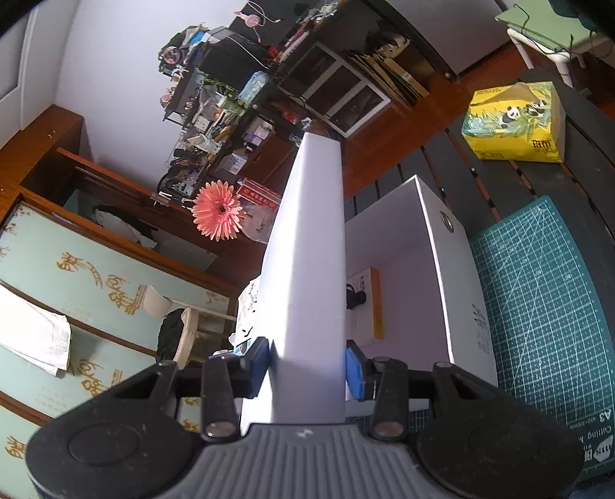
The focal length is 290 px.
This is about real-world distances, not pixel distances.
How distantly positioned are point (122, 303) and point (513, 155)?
215.6cm

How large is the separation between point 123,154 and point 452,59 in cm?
285.7

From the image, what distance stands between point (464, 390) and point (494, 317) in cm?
23.8

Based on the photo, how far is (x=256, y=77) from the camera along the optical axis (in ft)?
4.115

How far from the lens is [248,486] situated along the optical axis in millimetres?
41

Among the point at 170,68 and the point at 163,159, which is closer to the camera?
the point at 170,68

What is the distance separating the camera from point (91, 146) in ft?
6.947

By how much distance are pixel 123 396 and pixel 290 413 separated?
2.47 inches

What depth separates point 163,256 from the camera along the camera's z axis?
2.013 metres

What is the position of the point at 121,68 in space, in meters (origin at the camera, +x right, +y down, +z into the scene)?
(-1.502, -1.719, 1.480)

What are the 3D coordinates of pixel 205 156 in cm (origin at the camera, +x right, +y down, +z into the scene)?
(-79.6, -98.0, 203.1)

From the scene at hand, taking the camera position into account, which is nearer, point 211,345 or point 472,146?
point 472,146

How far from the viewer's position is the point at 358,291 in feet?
1.340

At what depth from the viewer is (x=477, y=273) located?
11.24 inches

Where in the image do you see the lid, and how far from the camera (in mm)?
[311,250], 143 mm

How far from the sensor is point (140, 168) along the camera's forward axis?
2376 millimetres

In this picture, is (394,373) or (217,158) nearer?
(394,373)

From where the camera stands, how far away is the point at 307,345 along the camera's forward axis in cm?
11.7

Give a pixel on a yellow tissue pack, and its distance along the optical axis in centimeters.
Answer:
(515,123), 23.1 centimeters
